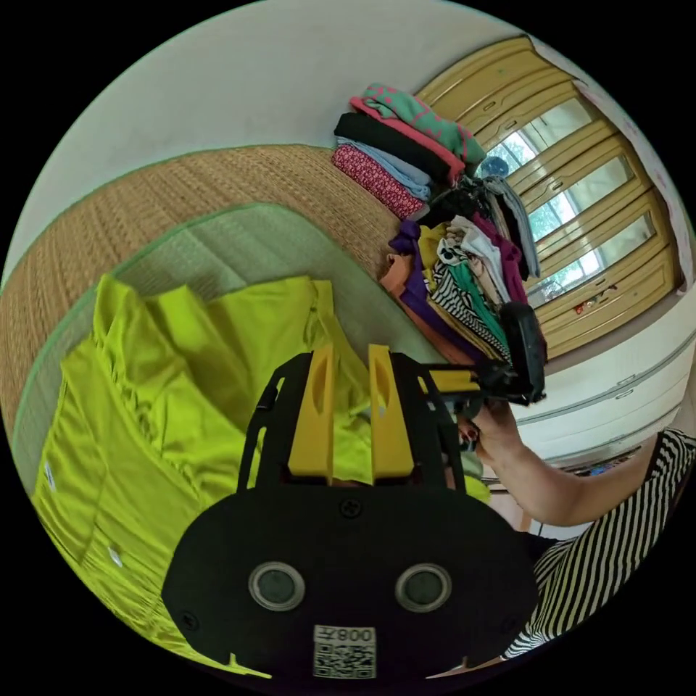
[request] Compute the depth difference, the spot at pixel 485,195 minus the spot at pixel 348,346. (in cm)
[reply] The spot at pixel 485,195 is 20 cm farther back.
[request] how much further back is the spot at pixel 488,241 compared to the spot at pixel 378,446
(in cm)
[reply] Approximately 24 cm.
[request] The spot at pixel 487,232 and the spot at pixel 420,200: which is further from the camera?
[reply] That's the spot at pixel 420,200.
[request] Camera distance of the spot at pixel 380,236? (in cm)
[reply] Close to 56 cm.
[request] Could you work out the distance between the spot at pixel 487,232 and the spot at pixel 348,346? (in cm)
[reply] approx 40 cm
